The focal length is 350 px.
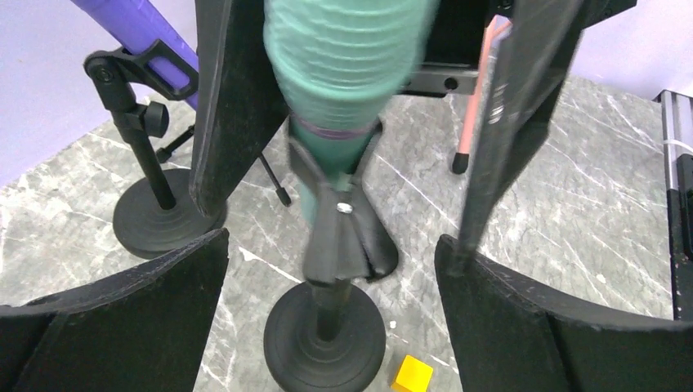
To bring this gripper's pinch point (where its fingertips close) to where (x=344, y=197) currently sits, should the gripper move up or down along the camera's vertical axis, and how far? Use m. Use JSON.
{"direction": "up", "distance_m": 0.018}

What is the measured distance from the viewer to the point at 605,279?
0.39 metres

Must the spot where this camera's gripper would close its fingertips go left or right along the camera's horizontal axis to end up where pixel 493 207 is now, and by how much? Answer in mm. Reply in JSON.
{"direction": "right", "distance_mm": 43}

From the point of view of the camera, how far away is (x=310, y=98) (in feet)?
0.36

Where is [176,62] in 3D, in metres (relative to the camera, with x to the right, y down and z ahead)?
(-0.121, -0.097, 0.251)

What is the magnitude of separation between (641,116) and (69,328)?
30.34 inches

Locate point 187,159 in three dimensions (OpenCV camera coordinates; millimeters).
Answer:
(-198, -48, 442)

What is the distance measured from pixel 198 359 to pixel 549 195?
46.4cm

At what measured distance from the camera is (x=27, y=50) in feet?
1.22

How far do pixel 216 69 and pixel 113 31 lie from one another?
172 millimetres

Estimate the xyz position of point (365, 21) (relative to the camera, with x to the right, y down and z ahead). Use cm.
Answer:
(0.5, -4.3, 8.5)

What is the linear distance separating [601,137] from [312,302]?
0.51m

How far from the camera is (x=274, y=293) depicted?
0.35 metres

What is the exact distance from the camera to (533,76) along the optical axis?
0.09 meters

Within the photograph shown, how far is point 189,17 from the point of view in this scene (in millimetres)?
529

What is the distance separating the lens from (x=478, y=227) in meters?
0.09

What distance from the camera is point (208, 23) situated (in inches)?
4.47

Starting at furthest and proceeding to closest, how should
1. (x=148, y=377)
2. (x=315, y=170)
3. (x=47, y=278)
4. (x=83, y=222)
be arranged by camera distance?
(x=83, y=222)
(x=47, y=278)
(x=315, y=170)
(x=148, y=377)

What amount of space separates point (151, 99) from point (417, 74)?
0.48 metres

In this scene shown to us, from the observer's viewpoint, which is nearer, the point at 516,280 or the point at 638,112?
the point at 516,280

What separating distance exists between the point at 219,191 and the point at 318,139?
41mm

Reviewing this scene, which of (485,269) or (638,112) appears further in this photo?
(638,112)

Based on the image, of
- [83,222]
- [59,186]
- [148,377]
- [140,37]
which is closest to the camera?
[148,377]

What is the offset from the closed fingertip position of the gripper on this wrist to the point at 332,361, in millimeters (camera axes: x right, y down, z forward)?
(-5, 121, 150)

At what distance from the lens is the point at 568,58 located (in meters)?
0.12

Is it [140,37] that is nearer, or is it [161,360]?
[161,360]

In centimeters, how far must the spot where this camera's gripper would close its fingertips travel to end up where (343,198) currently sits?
2.0
